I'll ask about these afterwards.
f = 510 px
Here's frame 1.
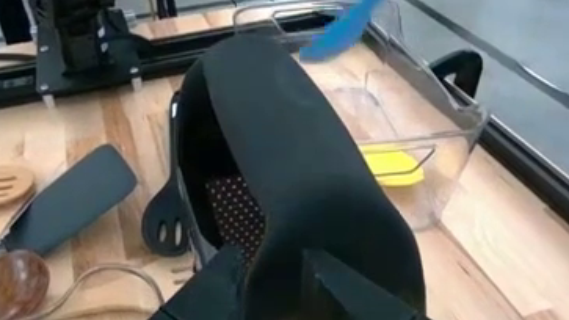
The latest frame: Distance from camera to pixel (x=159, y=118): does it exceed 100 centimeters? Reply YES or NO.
NO
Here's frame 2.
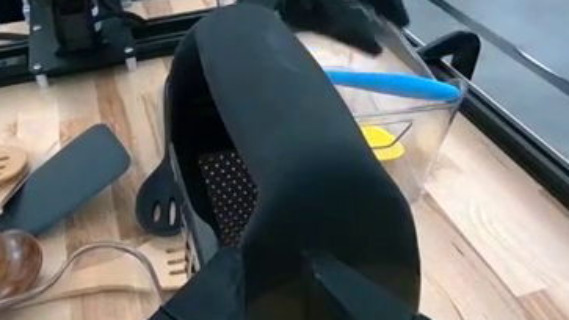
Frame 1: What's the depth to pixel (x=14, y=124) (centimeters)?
about 55.1 centimeters
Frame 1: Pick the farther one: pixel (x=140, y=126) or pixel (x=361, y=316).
pixel (x=140, y=126)
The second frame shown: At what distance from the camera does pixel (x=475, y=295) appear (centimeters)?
about 37.6 centimeters
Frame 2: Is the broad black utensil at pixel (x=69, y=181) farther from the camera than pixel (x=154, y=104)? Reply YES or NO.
NO
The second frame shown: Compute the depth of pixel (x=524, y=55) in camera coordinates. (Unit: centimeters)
about 238.5 centimeters
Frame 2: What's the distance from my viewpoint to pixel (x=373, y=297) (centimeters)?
about 8.0 centimeters
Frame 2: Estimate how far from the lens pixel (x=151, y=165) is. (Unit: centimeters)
about 47.3 centimeters
